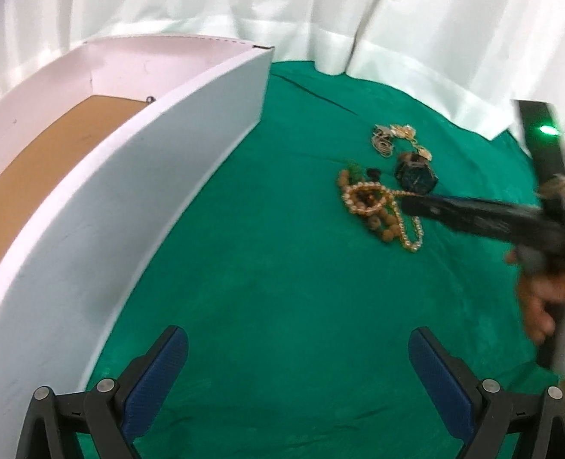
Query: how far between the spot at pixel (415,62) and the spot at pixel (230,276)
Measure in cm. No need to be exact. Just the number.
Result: 58
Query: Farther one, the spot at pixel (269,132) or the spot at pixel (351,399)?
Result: spot at pixel (269,132)
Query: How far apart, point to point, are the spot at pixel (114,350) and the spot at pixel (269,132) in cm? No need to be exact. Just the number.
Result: 27
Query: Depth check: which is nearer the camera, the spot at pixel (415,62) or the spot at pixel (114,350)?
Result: spot at pixel (114,350)
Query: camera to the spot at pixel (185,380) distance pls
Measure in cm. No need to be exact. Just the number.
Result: 14
